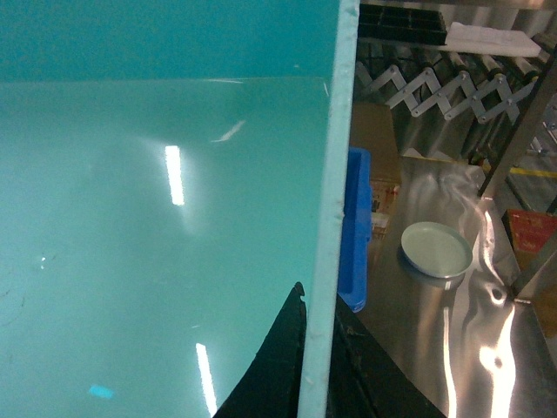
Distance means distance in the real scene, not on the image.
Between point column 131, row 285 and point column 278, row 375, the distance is 12.0 centimeters.
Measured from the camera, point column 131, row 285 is 16.4 centimeters away.
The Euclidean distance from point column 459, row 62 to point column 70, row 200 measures 139.0 centimeters.
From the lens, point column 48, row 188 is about 18.6 centimeters away.
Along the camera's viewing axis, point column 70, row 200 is 18.2 centimeters out.
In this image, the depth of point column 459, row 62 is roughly 123.0 centimeters.
